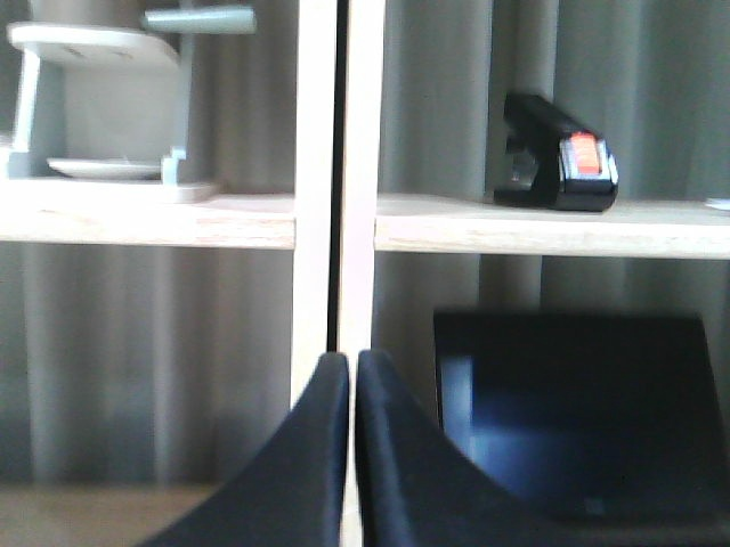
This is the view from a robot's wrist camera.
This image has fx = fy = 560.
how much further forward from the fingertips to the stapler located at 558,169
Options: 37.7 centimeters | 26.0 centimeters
26.0 centimeters
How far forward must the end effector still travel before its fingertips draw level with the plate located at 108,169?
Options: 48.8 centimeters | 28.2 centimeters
28.2 centimeters
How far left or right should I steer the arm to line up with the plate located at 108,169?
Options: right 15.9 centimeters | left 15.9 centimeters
left 15.9 centimeters
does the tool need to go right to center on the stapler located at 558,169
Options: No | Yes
Yes
